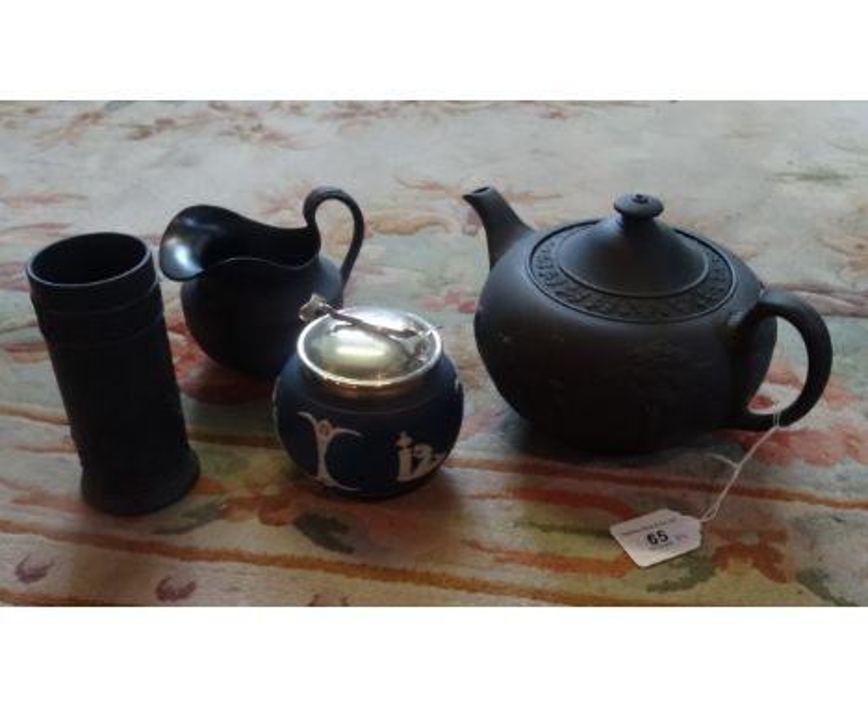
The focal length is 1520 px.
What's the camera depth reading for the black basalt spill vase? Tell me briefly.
The black basalt spill vase sits about 79.6 centimetres away.
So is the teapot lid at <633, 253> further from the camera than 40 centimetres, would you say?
Yes.
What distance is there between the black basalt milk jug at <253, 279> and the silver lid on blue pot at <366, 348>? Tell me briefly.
About 11.3 centimetres.
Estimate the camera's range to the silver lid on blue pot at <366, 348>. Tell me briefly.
It's 81.4 centimetres away.
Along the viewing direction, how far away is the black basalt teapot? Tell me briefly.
About 81.1 centimetres from the camera.
